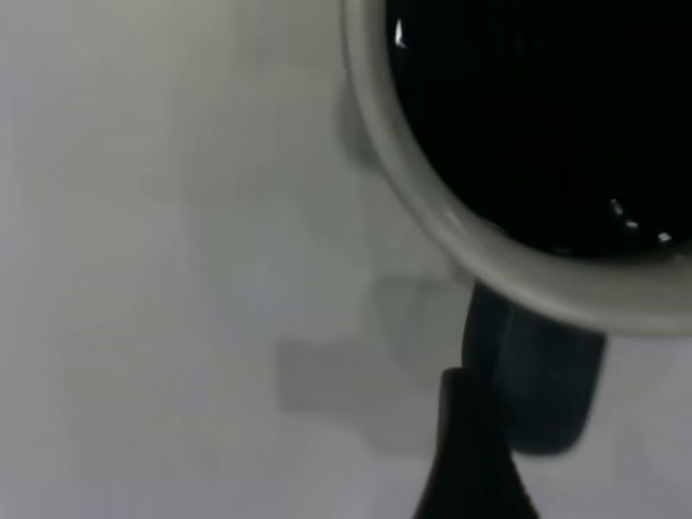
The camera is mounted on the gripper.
Camera-to-spot at (359, 229) range?
A) 7.8 inches B) 4.3 inches C) 14.1 inches D) 2.4 inches
Answer: A) 7.8 inches
Tell me the distance from the viewpoint to the spot at (18, 165).
A) 36.1 inches B) 17.1 inches C) 8.1 inches
Answer: C) 8.1 inches
In this picture, how far from the camera is the spot at (112, 123)?
A) 1.5 inches B) 4.5 inches C) 7.8 inches D) 2.6 inches
Answer: C) 7.8 inches
How much distance separates the camera from the spot at (147, 245)?
A) 12.3 inches B) 8.2 inches C) 18.3 inches D) 27.4 inches
Answer: B) 8.2 inches
